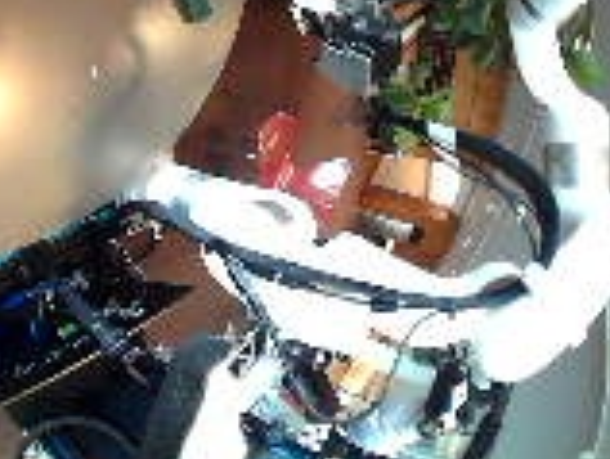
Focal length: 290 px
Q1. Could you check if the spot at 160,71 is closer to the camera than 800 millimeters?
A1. Yes.

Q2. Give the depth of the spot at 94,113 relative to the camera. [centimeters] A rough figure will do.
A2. It's 26 centimeters away.

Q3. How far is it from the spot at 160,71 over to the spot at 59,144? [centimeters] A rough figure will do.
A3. Roughly 18 centimeters in a straight line.

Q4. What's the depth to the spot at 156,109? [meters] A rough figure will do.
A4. The spot at 156,109 sits about 0.35 meters away.

